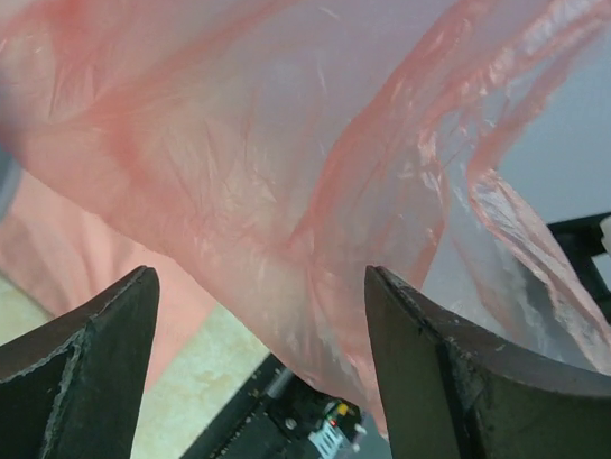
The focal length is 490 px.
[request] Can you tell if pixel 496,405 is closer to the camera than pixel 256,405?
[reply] yep
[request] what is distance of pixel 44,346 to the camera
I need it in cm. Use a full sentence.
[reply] The depth of pixel 44,346 is 8 cm.
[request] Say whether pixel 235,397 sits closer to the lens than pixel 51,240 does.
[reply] nope
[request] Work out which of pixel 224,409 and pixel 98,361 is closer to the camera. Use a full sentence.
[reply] Of pixel 98,361 and pixel 224,409, the one nearer the lens is pixel 98,361.
